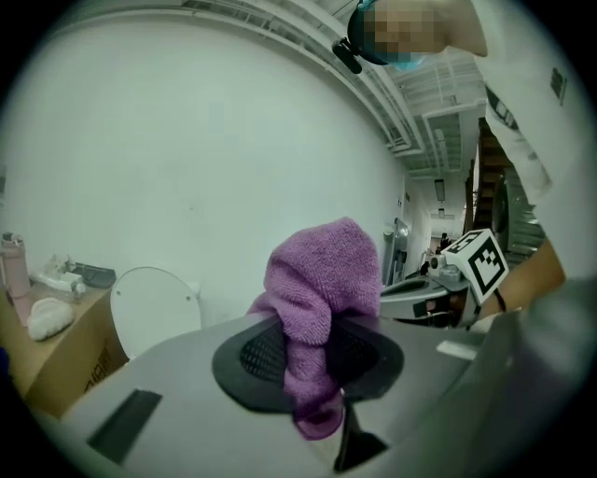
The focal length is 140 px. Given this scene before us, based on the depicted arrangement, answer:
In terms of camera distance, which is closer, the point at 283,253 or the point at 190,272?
the point at 283,253

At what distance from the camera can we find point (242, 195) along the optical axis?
71.4 centimetres

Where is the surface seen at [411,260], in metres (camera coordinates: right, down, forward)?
(2.780, 0.558, 2.889)

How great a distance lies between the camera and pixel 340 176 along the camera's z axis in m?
1.14

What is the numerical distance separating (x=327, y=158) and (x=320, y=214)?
1.534ft

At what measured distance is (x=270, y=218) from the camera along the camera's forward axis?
0.82 m

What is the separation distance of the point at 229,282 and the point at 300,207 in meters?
0.64

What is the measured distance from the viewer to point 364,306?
0.08m

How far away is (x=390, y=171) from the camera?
1738 mm

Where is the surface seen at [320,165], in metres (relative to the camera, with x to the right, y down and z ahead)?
(0.167, -0.551, 0.994)

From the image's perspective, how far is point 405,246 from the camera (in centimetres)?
177.7

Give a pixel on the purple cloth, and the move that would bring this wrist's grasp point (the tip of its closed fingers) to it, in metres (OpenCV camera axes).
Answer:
[322, 280], offset (0.007, -0.026, -0.022)

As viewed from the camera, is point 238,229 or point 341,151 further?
point 341,151

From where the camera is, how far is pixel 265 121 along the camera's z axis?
0.72 metres

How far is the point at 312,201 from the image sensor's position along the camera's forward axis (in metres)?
0.98

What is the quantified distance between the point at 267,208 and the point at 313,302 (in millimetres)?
771

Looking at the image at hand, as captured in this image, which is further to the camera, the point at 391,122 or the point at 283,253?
the point at 391,122

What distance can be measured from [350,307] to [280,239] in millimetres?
798
